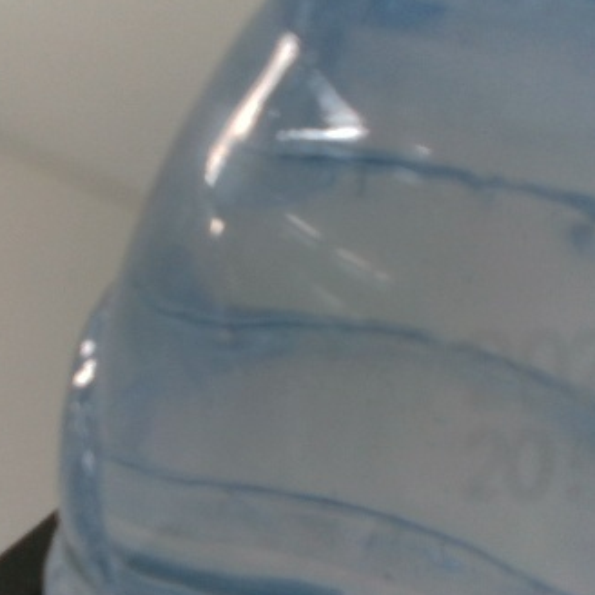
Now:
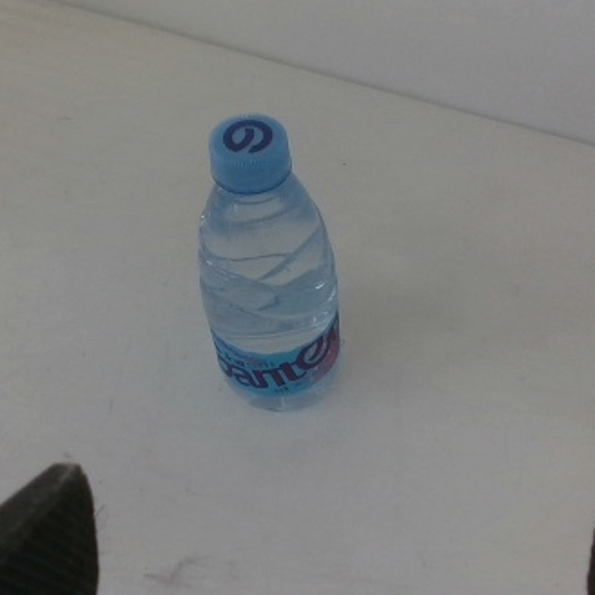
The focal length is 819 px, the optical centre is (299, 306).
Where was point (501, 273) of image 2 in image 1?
out of view
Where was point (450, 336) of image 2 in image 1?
out of view
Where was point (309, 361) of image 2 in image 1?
out of view
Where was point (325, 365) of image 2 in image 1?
out of view
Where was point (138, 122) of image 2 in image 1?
out of view
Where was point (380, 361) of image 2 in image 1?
out of view
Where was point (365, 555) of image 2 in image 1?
out of view
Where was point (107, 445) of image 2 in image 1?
out of view
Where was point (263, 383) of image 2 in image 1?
out of view
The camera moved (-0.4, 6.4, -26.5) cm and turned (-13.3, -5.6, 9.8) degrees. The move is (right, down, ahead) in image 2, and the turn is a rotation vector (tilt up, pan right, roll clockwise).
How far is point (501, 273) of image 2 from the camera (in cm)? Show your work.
Same point in image 1: out of view, so can't triangulate
Depth by eye ≈ 49.5 cm
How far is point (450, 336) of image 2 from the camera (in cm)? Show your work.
Same point in image 1: out of view, so can't triangulate
Depth by eye ≈ 46.8 cm
